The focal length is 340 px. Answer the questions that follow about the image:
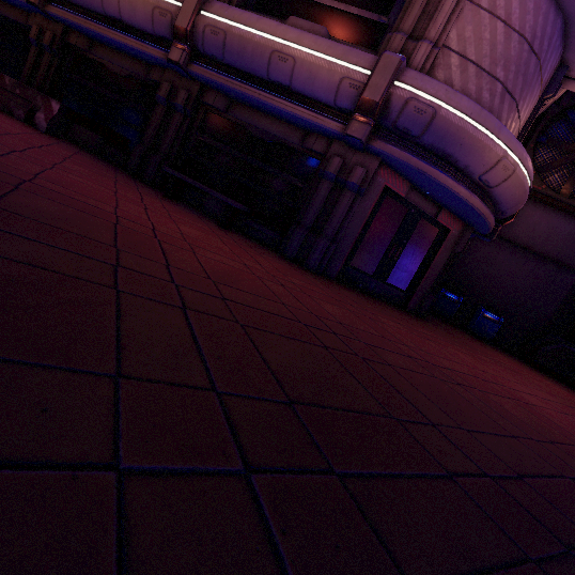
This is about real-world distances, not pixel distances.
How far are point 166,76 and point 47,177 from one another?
6.34 meters

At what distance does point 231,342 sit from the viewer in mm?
2196

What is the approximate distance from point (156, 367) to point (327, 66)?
7.36 meters

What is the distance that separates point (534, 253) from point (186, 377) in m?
16.5

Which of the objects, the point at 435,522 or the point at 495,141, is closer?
the point at 435,522

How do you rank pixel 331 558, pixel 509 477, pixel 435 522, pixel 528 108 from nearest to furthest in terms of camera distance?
pixel 331 558 → pixel 435 522 → pixel 509 477 → pixel 528 108

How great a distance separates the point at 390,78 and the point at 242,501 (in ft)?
24.5

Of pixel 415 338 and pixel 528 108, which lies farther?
pixel 528 108

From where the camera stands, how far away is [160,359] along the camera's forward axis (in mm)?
1633

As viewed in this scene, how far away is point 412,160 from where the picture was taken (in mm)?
7067

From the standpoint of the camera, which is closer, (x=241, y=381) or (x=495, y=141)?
(x=241, y=381)

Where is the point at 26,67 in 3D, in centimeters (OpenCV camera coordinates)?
(-797, -671, 987)

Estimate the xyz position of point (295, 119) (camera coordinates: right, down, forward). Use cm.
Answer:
(18, -390, 767)

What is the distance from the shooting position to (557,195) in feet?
42.5

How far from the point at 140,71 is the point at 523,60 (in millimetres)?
9651

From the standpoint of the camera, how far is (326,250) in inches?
312

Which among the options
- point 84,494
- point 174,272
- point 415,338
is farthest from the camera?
point 415,338

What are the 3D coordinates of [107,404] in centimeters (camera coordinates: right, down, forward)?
(-63, 41, 122)

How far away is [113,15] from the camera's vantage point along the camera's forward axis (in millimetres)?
8351

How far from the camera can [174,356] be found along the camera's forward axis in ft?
5.64

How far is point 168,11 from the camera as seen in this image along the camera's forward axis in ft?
25.1

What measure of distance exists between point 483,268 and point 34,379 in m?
16.3

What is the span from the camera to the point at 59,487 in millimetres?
886
